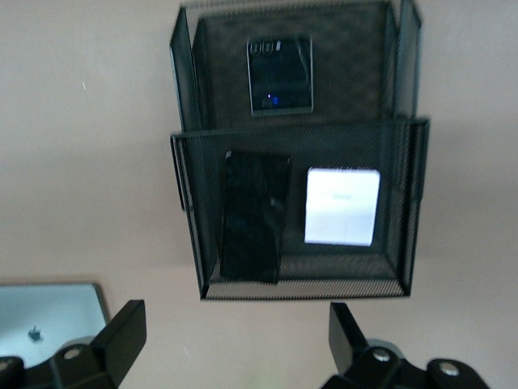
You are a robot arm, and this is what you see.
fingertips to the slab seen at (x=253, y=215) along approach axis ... 0.194 meters
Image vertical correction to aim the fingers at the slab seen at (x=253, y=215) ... up
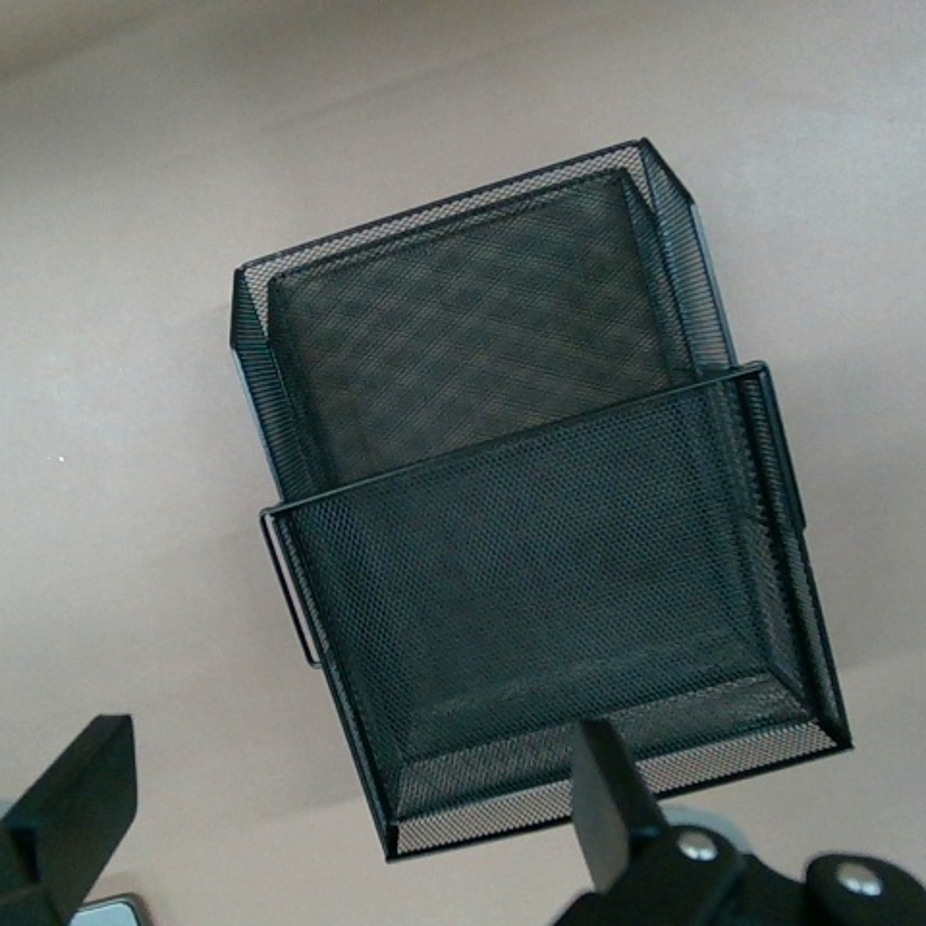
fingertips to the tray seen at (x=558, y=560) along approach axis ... 0.350 meters
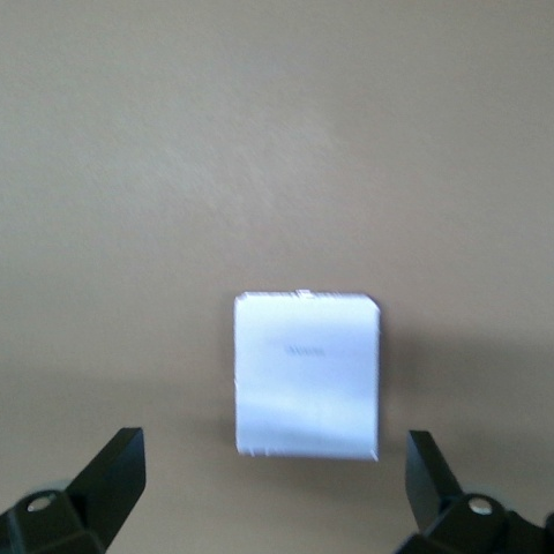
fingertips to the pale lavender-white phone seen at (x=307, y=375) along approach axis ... 0.072 meters
